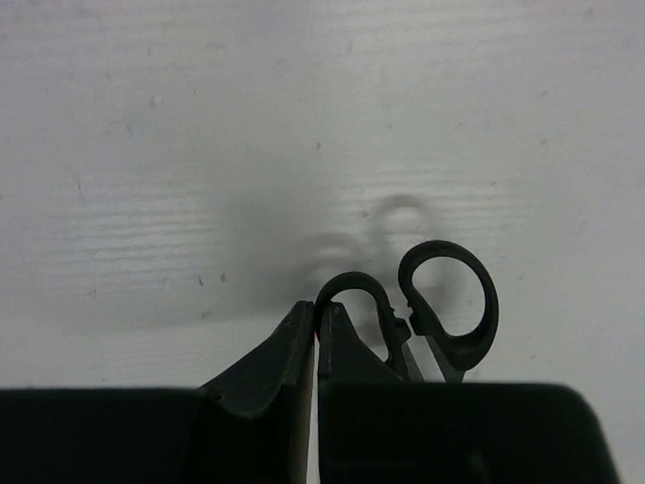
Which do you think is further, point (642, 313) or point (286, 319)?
point (642, 313)

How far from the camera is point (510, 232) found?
0.160 metres

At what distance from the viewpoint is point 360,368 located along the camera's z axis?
8.6 centimetres

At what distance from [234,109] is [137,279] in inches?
2.56

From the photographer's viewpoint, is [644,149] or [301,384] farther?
[644,149]

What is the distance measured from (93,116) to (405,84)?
0.091 meters

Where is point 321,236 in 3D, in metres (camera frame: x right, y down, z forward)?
(0.000, -0.002, 0.152)

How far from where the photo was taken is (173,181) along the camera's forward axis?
0.139 metres

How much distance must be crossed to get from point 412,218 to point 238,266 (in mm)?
62

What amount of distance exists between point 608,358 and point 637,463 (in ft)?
0.271

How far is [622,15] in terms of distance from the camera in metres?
0.135

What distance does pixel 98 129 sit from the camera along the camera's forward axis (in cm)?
13.1

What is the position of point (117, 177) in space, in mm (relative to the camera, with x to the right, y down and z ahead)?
(-62, -19, 137)

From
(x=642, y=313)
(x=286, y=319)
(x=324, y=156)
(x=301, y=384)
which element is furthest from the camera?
(x=642, y=313)

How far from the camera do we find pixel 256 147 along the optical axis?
13.8cm

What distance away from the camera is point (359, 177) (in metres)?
0.145

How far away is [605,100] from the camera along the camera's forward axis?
145mm

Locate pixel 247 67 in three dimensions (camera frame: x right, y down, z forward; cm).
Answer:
(-2.1, -4.9, 12.9)

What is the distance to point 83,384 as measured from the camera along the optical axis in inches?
6.47

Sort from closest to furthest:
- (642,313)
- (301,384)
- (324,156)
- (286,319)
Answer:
(301,384)
(286,319)
(324,156)
(642,313)

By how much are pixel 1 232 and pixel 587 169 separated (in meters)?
0.193

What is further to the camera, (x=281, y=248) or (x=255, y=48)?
(x=281, y=248)

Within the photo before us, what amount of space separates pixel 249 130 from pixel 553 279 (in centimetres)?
12.6
